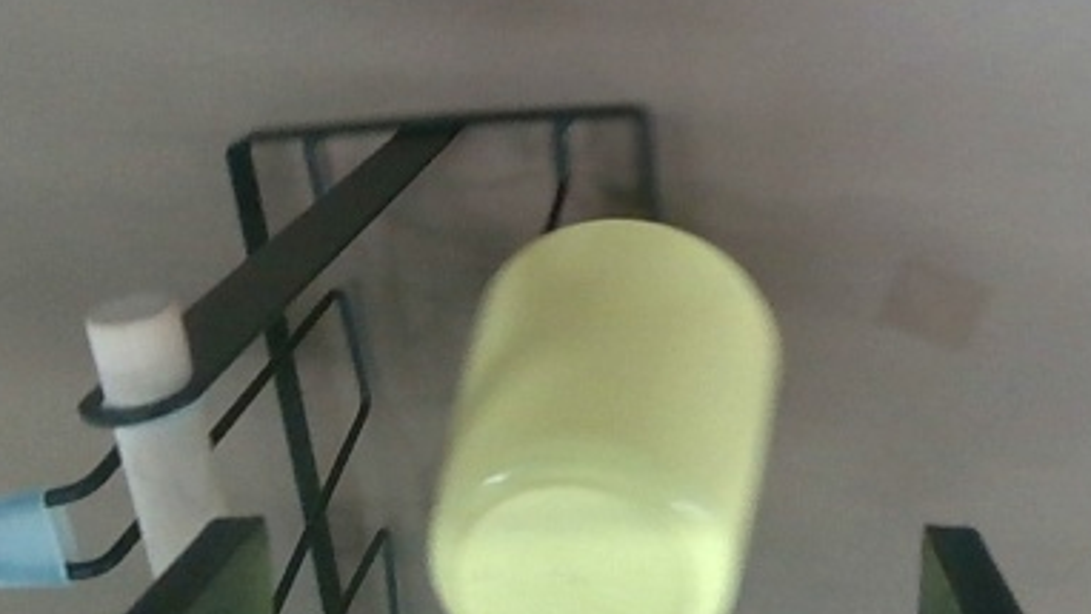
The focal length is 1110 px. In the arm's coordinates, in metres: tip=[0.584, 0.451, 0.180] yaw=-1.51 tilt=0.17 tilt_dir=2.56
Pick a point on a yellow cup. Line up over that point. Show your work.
Yellow cup: at (606, 444)
Spot straight below the gripper: (655, 353)
Offset right in the picture ≈ -0.007 m
Offset up in the picture ≈ -0.008 m
Picture right, in the arm's axes = (cos(yaw), sin(yaw)) = (cos(-1.51), sin(-1.51)) = (0.061, -0.998)
Picture up, in the arm's axes = (-sin(yaw), cos(yaw)) = (0.998, 0.061)
Move = offset right · picture right + offset up · picture up = -0.007 · (0.061, -0.998) + (-0.008) · (0.998, 0.061) = (-0.008, 0.006) m
New position = tip + move = (0.584, 0.451) + (-0.008, 0.006) = (0.576, 0.457) m
Length of the move = √((-0.008)² + 0.006²) = 0.010 m
Already lined up (within 0.02 m)? 0.010 < 0.02, so yes
